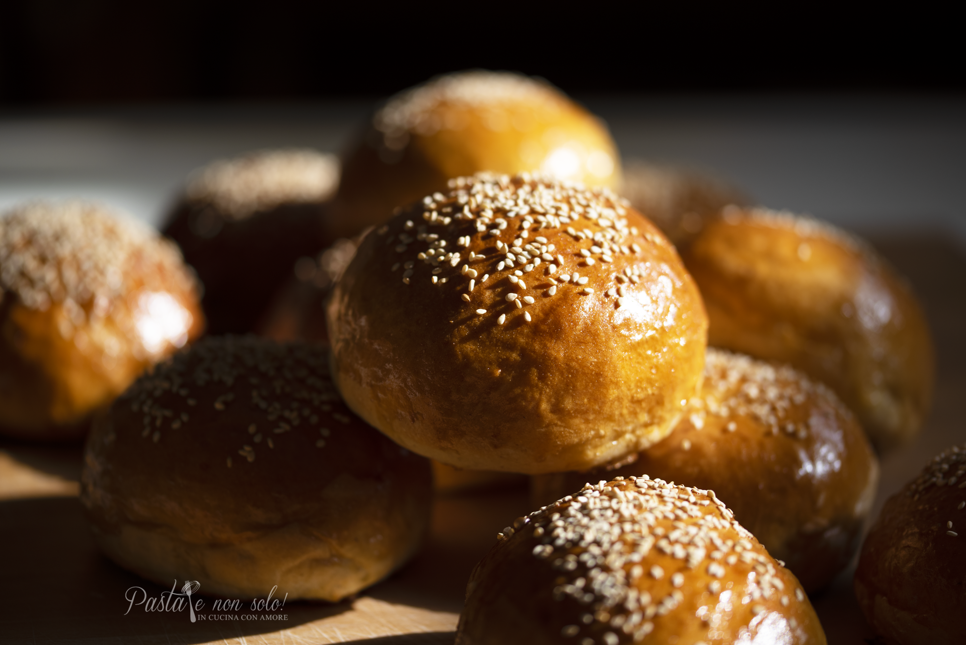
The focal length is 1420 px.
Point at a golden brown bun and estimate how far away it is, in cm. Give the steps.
Pixel: (507, 346)
Opposite edges: (327, 317), (704, 335)
Span in pixels = √((704 - 327)² + (335 - 317)²) = 377 px
Real span ≈ 9.2 cm
Distance from the camera = focal length × real span / span in pixels = 1420 × 9.2 / 377 = 34.7 cm
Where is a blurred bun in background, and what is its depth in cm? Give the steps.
Pixel: (467, 142)
Opposite edges: (345, 168), (603, 122)
Span in pixels = √((603 - 345)² + (168 - 122)²) = 262 px
Real span ≈ 8.6 cm
Distance from the camera = focal length × real span / span in pixels = 1420 × 8.6 / 262 = 46.6 cm
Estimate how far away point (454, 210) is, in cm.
36.8
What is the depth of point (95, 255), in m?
0.463
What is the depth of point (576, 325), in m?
0.341
